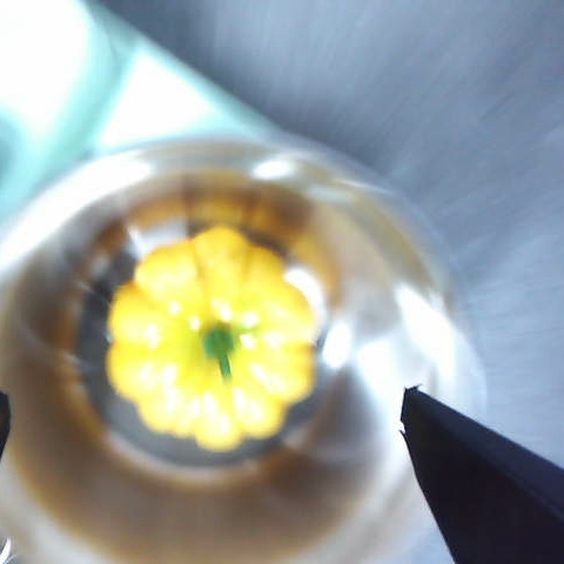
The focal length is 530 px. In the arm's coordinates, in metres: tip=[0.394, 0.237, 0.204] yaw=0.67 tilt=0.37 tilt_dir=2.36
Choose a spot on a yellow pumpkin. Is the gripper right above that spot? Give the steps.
Yellow pumpkin: at (214, 341)
Where the gripper would land: (214, 361)
Gap right in the image ≈ -0.001 m
Gap up in the image ≈ 0.007 m
Image right, in the arm's axes = (cos(yaw), sin(yaw)) = (cos(0.67), sin(0.67)) = (0.784, 0.621)
Image up, in the arm's axes = (-sin(yaw), cos(yaw)) = (-0.621, 0.784)
Move = gap right × image right + gap up × image up = -0.001 × (0.784, 0.621) + 0.007 × (-0.621, 0.784) = (-0.005, 0.005) m
Goal = tip + move = (0.394, 0.237) + (-0.005, 0.005) = (0.389, 0.242) m
Distance to move = √((-0.005)² + 0.005²) = 0.007 m
Lined up (within 0.02 m)? 0.007 < 0.02, so yes
